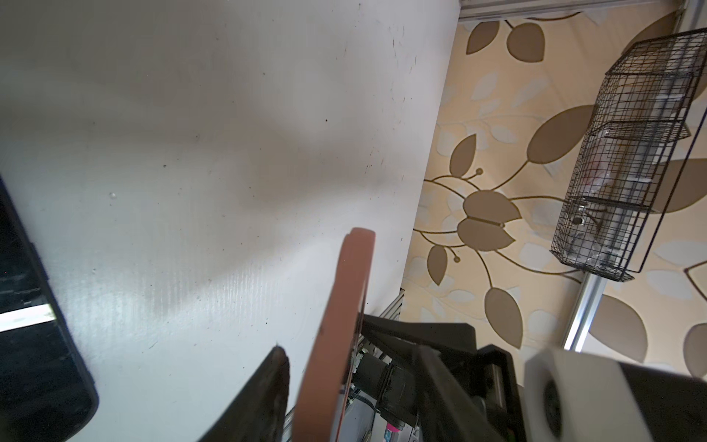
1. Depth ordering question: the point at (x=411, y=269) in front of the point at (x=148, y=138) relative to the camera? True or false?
False.
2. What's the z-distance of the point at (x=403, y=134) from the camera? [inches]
Approximately 18 inches.
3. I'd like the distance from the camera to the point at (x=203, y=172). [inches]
Approximately 7 inches.
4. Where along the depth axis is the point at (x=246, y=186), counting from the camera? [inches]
Approximately 8 inches.
